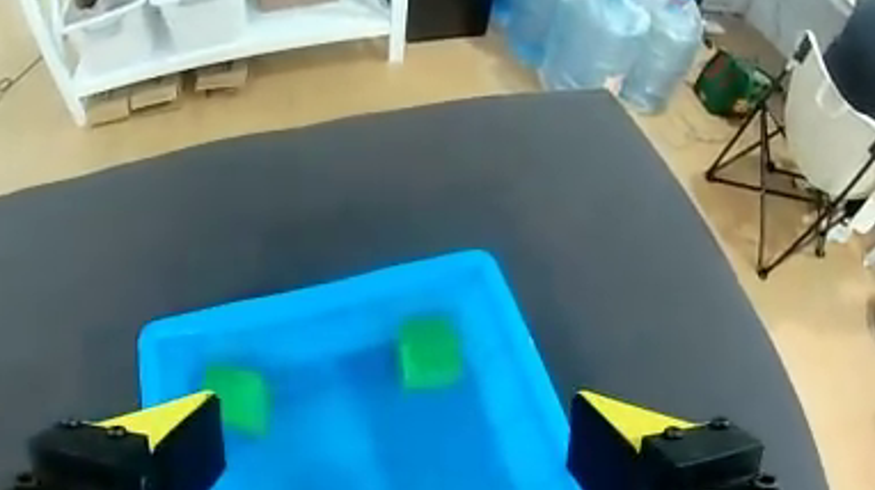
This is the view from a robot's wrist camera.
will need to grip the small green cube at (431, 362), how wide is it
3cm.

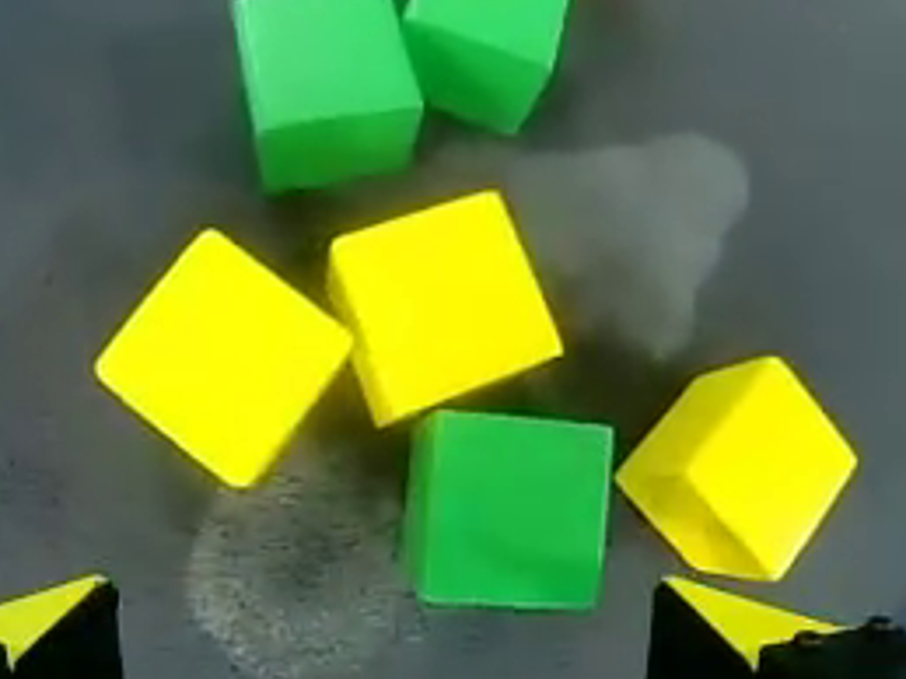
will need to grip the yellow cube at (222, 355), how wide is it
3cm.

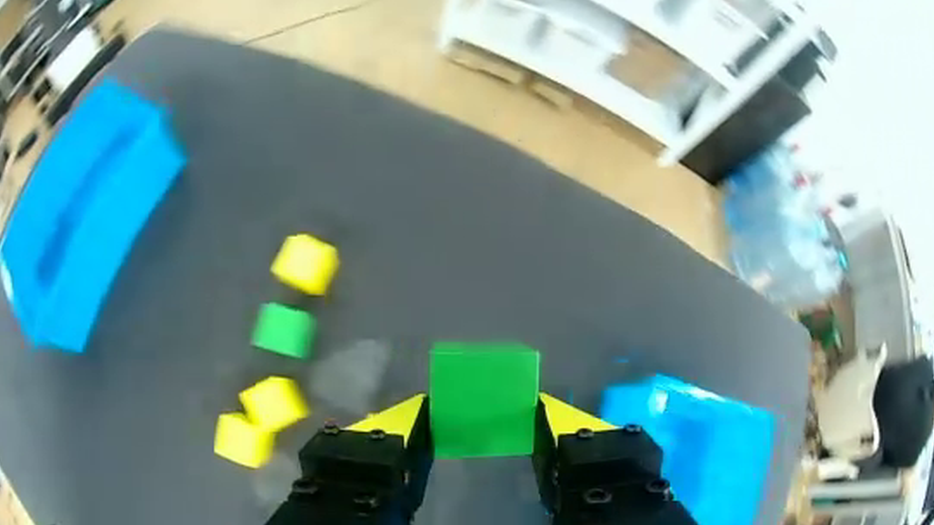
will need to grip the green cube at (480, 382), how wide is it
4cm.

